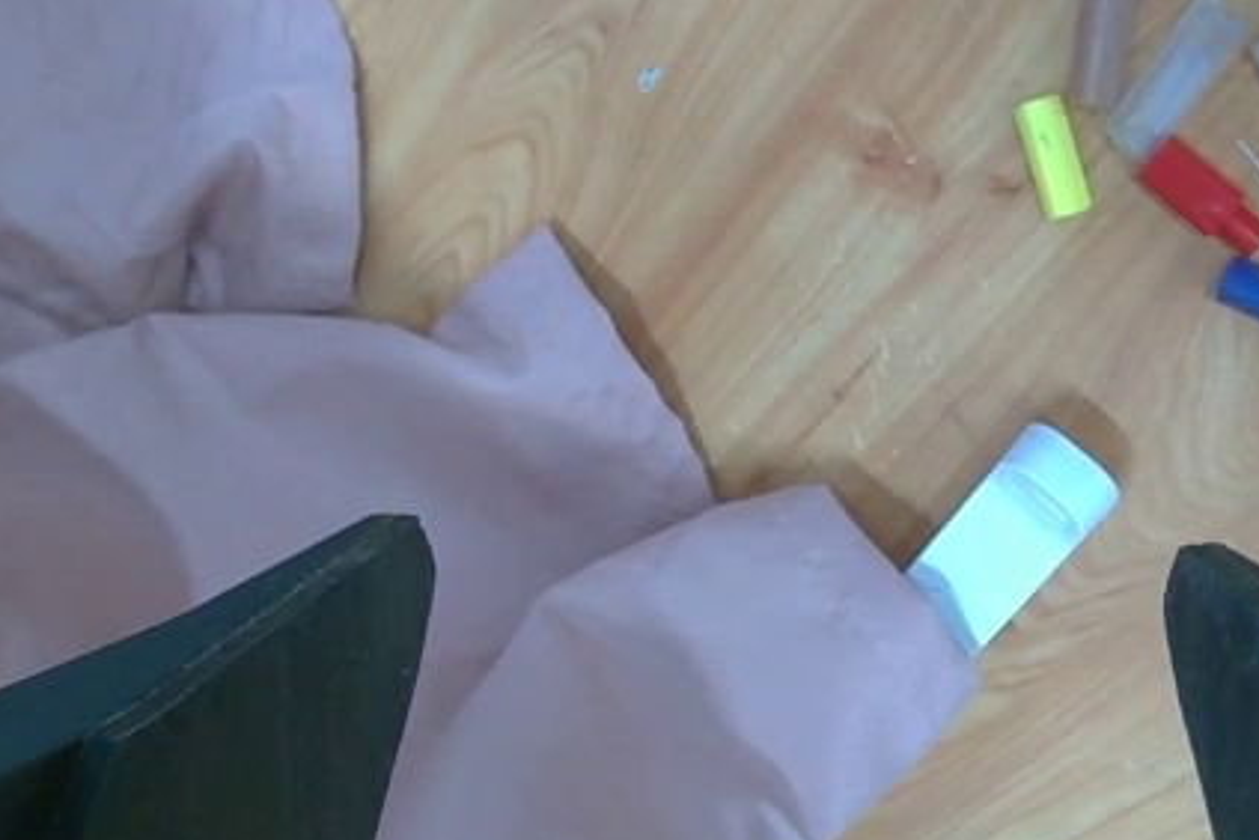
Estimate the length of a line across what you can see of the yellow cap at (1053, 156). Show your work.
Actual span: about 3.0 cm
Endpoints: (1037, 98), (1070, 215)
Span in pixels = sqrt((1070 - 1037)^2 + (215 - 98)^2) = 122 px
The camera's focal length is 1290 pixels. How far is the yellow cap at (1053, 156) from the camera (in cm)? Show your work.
Depth = focal length * actual span / span in pixels = 1290 * 3.0 / 122 = 31.7 cm
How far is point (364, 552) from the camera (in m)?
0.131
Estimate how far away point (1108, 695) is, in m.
0.356
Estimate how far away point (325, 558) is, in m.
0.127
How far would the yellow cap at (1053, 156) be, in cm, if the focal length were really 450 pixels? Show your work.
Depth = focal length * actual span / span in pixels = 450 * 3.0 / 122 = 11.1 cm
